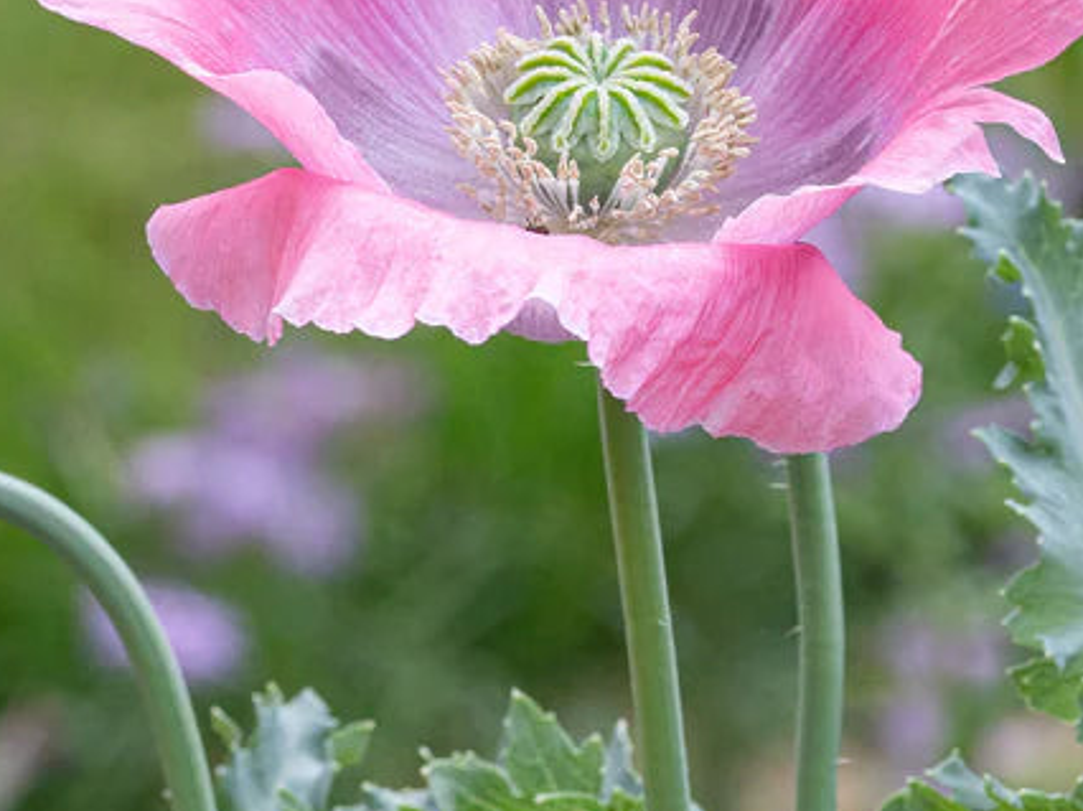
What's the as-the-crow-flies distance from the pink poppy flower at 568,34 to the surface at 779,377? Reply in plain English.

It comes to 7.2 cm.

How far is the ring of stamen from where the picture was taken? Reply in plain English.

The camera is 46.6 cm from the ring of stamen.

Give an estimate of the distance between the surface at 603,288 and the surface at 324,34. Reply in plain English.

About 7.0 cm apart.

What distance is the pink poppy flower at 568,34 from the camera at? Reply in plain English.

Somewhere near 47.9 cm.

What is the distance between the camera and the surface at 776,303? Reply in plain English.

42.1 cm, roughly.

What's the distance to the surface at 603,288 from the camera position? Reply in plain English.

41.7 cm or so.

Checking: how far is the surface at 324,34 from my camera right now? Reply in plain English.

47.5 cm, roughly.

